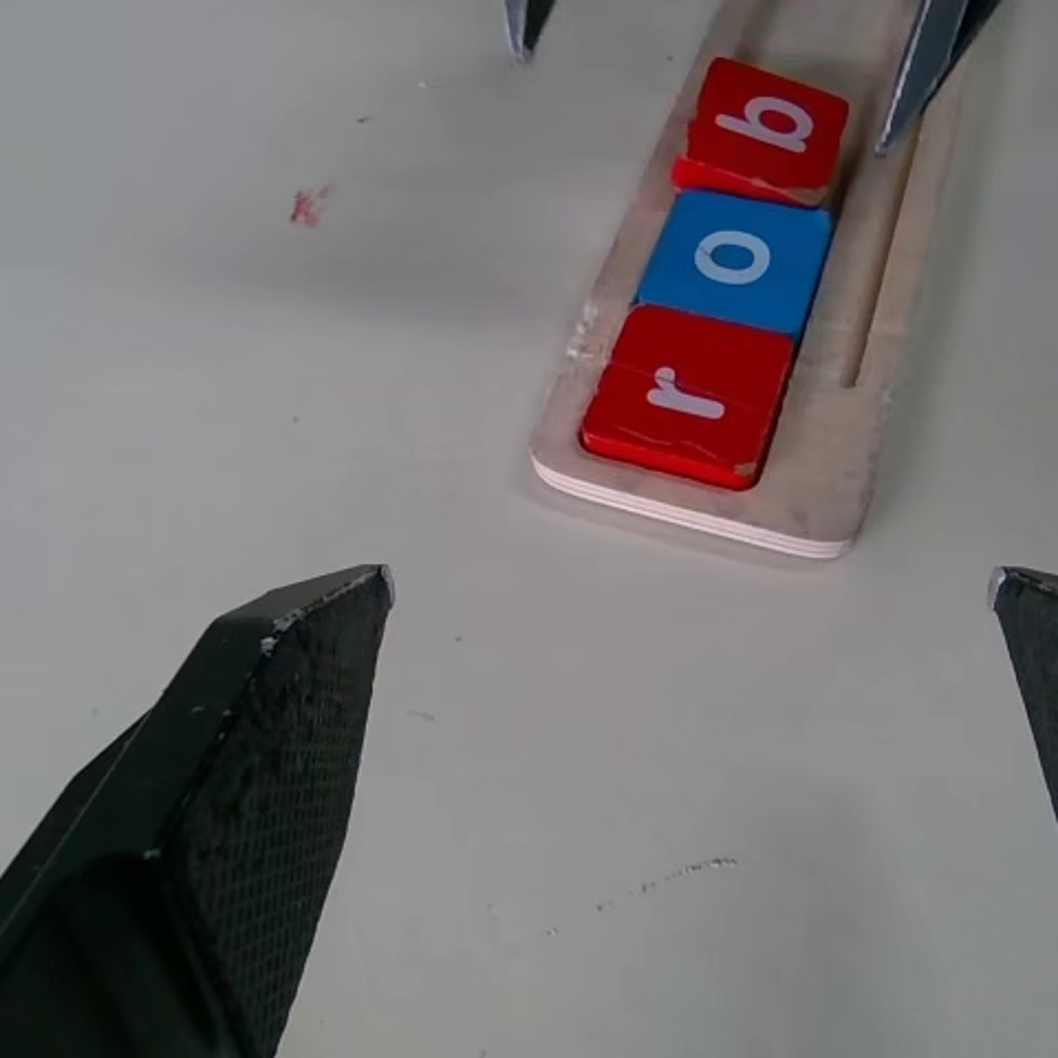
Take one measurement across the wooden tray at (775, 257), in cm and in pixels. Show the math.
Real size ~ 5.7 cm
Edge pixels: (627, 218), (912, 293)
Size in the image = sqrt((912 - 627)**2 + (293 - 218)**2) = 295 px
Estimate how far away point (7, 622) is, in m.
0.14
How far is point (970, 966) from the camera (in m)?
0.12
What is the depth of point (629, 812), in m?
0.13
